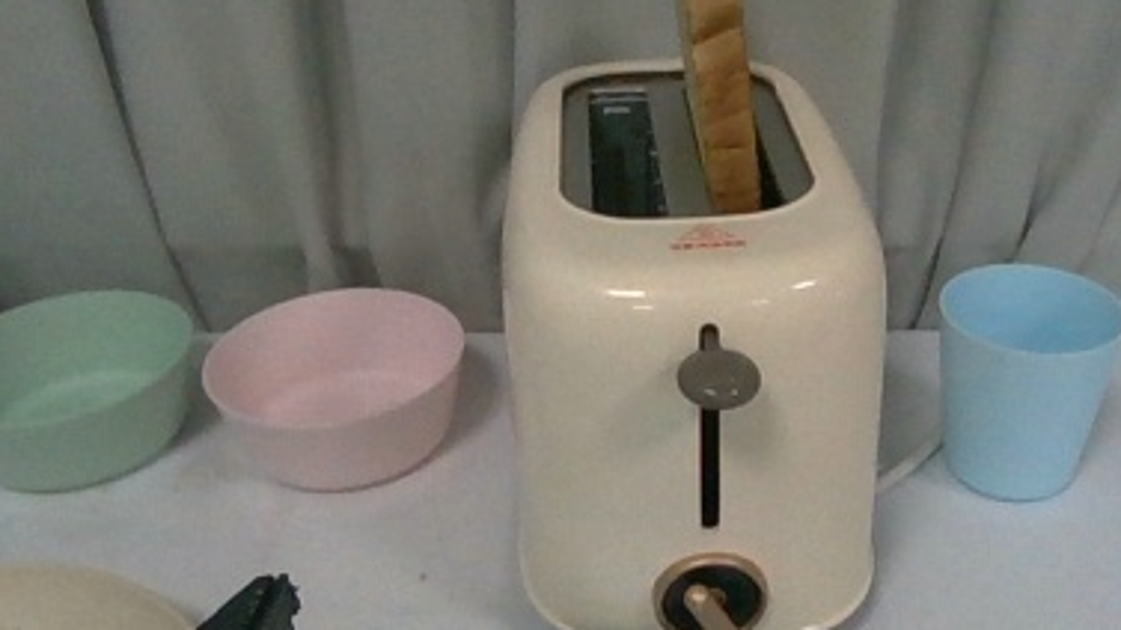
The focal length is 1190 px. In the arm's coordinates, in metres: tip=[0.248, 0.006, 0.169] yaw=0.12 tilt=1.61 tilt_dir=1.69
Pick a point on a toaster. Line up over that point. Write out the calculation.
Toaster: pixel (703, 390)
Spot straight below the gripper: below the image
Offset right in the image ~ 0.008 m
Offset up in the image ~ 0.218 m
Image right, in the arm's axes = (cos(yaw), sin(yaw)) = (cos(0.12), sin(0.12)) = (0.993, 0.120)
Image up, in the arm's axes = (-sin(yaw), cos(yaw)) = (-0.120, 0.993)
Move = offset right * image right + offset up * image up = 0.008 * (0.993, 0.120) + 0.218 * (-0.120, 0.993) = (-0.018, 0.217) m
Target = tip + move = (0.248, 0.006) + (-0.018, 0.217) = (0.230, 0.223) m
Length of the move = sqrt((-0.018)**2 + 0.217**2) = 0.218 m
Already lined up (within 0.02 m)? 0.218 >= 0.02, so no
